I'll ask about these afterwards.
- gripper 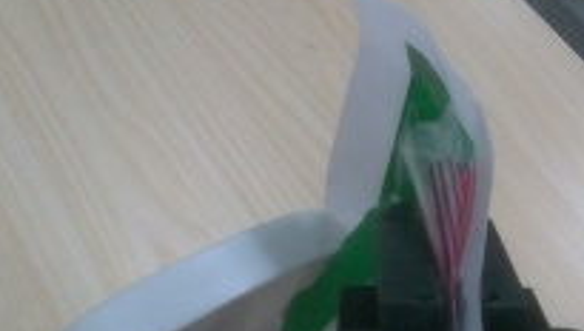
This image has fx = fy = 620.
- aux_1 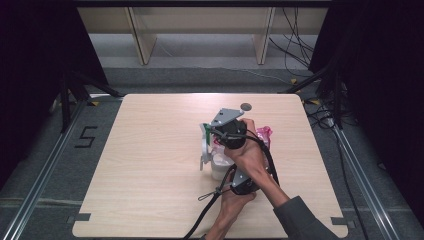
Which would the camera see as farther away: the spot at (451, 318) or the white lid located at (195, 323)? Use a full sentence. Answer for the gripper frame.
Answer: In terms of distance to the camera, between the spot at (451, 318) and the white lid located at (195, 323) the larger belongs to the white lid located at (195, 323).
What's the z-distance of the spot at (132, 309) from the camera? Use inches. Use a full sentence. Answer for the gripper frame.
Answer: By my estimate, the spot at (132, 309) is 4.2 inches from the camera.
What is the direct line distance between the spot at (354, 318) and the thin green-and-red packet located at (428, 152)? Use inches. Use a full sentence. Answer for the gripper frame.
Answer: The segment joining the spot at (354, 318) and the thin green-and-red packet located at (428, 152) has a length of 1.2 inches.
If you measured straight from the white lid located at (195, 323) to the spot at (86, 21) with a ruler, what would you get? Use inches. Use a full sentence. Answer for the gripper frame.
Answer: distance from the white lid located at (195, 323) to the spot at (86, 21) is roughly 12.8 inches
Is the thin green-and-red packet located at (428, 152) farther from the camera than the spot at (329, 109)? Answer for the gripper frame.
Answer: no
